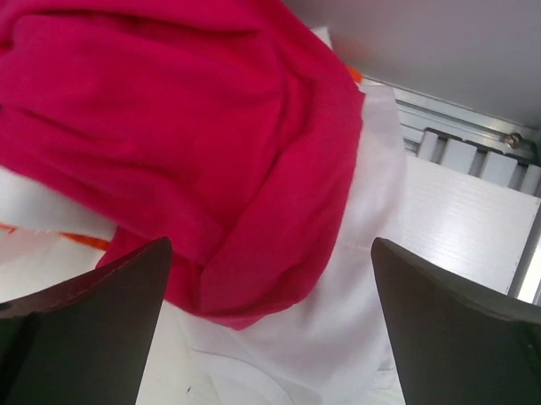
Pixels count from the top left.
Camera distance of the white t-shirt at (342,346)?
A: 0.376 m B: 0.213 m
B
Based on this photo, what's the distance between the spot at (273,217) and the spot at (176,205)?
A: 0.059 m B: 0.028 m
A
Looking at this photo, what's the depth of the spot at (374,136)?
A: 0.050 m B: 0.145 m C: 0.246 m D: 0.085 m
C
